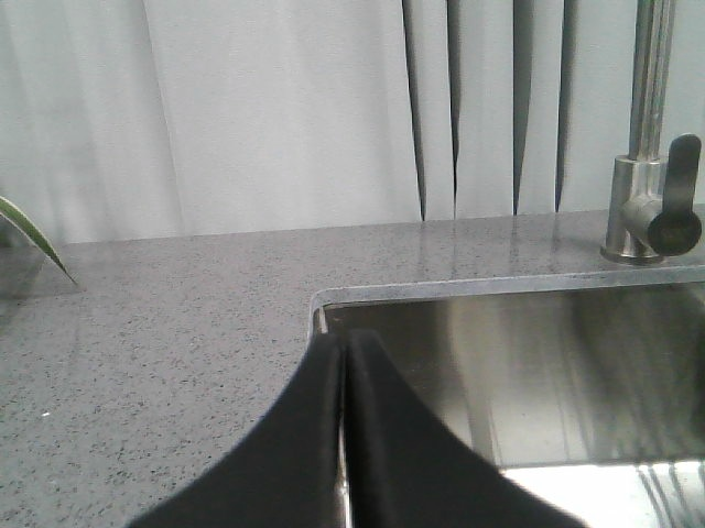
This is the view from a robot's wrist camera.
Question: How far from the camera would you say the counter located at (165,319) is?
A) 0.61 m
B) 0.44 m
Answer: B

Question: Identify the one closer to the camera: point (694,362) or point (360,209).
A) point (360,209)
B) point (694,362)
Answer: B

Question: what is distance of point (137,326) to the camera
A) 4.27 m
B) 1.98 m
C) 0.43 m
D) 0.92 m
Answer: C

